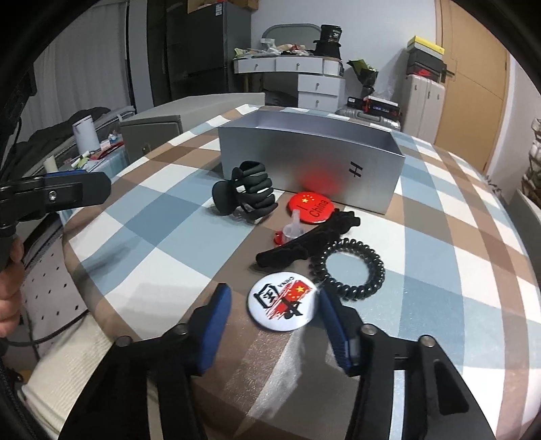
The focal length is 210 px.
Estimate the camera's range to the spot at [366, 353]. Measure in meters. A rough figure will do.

0.06 meters

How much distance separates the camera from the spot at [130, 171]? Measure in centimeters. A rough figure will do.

27 centimeters

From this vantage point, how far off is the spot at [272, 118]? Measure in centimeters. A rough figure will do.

25 centimeters

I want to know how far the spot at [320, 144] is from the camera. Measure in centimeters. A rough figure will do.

17 centimeters

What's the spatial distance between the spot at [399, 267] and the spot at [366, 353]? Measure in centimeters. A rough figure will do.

10 centimeters

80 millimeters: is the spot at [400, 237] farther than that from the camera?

Yes

